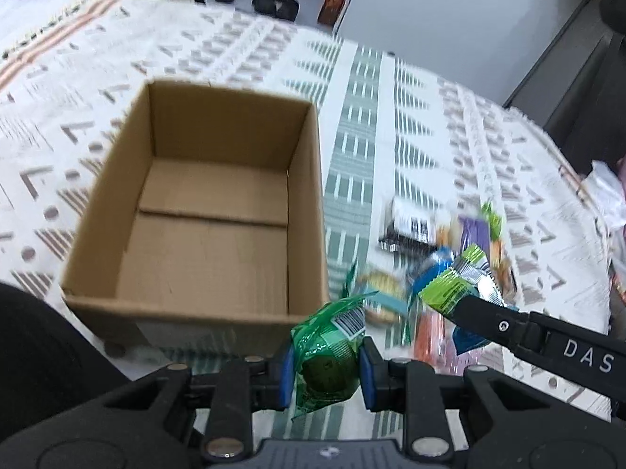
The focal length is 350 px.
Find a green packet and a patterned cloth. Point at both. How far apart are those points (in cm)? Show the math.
Green packet: pixel (327, 341), depth ≈ 13.5 cm
Patterned cloth: pixel (437, 139), depth ≈ 51.0 cm
Offset across the image ≈ 28.1 cm
Depth offset = 51.0 - 13.5 = 37.5 cm
Straight-line distance = √(offset across the image² + depth offset²) = √(28.1² + 37.5²) = 46.9 cm
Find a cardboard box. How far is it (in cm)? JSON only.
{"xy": [199, 243], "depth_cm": 28.7}
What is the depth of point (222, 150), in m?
0.32
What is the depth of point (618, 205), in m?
0.59
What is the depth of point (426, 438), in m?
0.06
